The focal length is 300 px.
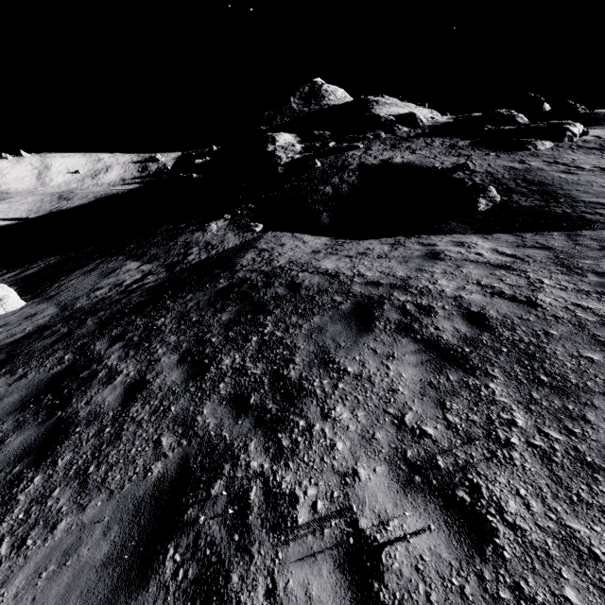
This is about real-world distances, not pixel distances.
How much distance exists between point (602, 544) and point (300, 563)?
8.18ft

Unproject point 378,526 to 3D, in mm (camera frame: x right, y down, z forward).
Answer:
(686, 2015, 2727)

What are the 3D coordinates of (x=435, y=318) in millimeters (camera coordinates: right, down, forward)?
(2363, 278, 5383)

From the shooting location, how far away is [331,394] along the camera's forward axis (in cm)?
408

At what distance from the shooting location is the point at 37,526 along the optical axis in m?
3.15

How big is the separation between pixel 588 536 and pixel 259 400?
3478mm

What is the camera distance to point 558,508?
2727mm

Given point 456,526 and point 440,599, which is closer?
point 440,599

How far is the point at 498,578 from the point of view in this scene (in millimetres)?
2357

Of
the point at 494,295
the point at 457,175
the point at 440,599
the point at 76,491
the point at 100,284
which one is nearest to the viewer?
the point at 440,599

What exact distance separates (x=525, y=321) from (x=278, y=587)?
5.00 meters

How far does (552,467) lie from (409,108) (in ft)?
134

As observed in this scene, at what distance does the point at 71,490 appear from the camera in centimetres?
347

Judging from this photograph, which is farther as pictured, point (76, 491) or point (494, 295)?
point (494, 295)

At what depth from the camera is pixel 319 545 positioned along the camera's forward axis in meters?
2.64

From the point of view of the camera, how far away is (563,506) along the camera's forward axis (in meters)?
2.73

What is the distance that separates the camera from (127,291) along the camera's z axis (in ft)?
36.1

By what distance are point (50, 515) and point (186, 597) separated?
195 centimetres

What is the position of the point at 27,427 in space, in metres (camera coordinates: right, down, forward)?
(-4.17, 1.90, 4.59)

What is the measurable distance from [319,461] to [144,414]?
8.89ft

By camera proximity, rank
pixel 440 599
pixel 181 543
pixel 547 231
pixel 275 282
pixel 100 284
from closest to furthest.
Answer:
pixel 440 599
pixel 181 543
pixel 275 282
pixel 547 231
pixel 100 284

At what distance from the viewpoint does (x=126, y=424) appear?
4254 millimetres

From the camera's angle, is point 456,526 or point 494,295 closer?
point 456,526
